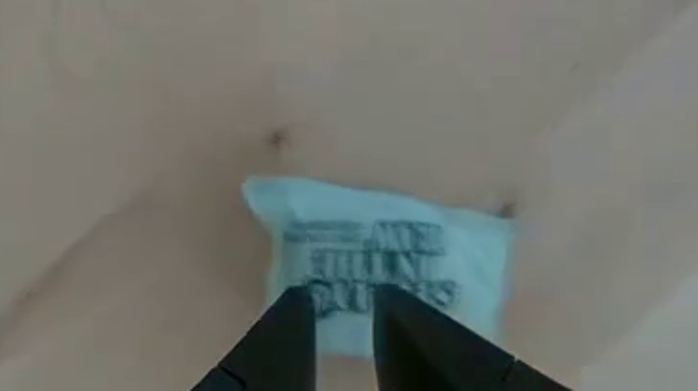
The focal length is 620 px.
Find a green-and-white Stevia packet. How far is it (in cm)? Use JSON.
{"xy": [359, 239], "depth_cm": 12.6}
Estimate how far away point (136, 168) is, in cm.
12.2
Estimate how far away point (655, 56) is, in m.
0.133
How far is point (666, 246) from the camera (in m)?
0.137
